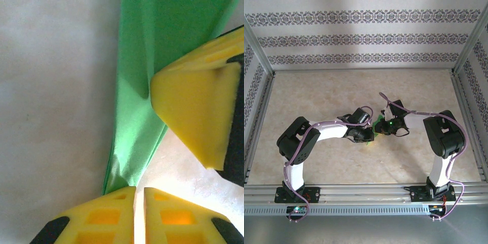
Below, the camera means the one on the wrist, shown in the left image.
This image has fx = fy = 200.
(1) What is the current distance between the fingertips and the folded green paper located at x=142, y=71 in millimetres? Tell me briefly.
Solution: About 57 mm.
